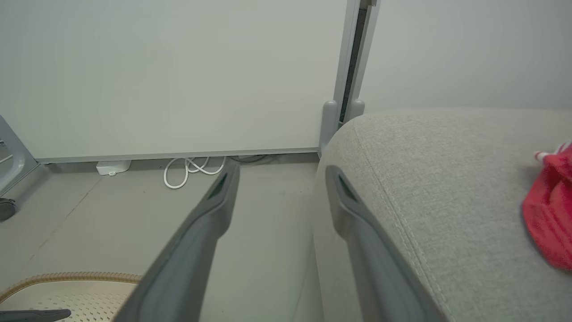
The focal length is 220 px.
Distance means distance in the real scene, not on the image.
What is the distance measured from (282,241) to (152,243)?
320 millimetres

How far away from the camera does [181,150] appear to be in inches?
27.14

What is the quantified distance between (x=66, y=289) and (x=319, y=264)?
0.400m

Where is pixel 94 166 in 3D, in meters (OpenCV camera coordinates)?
(-0.679, 0.025, 0.762)

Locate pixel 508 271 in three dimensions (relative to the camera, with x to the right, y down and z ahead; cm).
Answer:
(14.4, 7.2, 13.2)

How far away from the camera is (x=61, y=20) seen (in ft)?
1.477

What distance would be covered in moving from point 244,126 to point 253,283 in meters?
0.411

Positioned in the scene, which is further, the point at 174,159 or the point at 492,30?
the point at 174,159

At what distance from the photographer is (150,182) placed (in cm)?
70.1

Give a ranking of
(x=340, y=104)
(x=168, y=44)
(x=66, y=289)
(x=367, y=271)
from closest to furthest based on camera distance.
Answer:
(x=367, y=271)
(x=66, y=289)
(x=168, y=44)
(x=340, y=104)

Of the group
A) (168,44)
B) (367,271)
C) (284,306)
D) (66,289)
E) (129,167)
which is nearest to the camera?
(367,271)

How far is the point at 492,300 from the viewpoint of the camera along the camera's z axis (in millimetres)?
124

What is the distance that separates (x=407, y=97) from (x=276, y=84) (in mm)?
382

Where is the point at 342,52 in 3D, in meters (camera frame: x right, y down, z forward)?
(0.144, -0.268, 0.544)

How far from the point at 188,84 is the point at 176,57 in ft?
0.222

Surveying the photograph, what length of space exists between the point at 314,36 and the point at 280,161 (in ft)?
1.362

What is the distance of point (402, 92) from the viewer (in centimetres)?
61.9

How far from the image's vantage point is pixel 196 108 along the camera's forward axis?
0.605 metres

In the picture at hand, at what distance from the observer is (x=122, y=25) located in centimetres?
46.9

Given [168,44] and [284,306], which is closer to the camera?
[284,306]

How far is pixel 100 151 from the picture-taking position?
0.667 meters

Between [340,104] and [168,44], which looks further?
[340,104]

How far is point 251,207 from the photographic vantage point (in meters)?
0.625
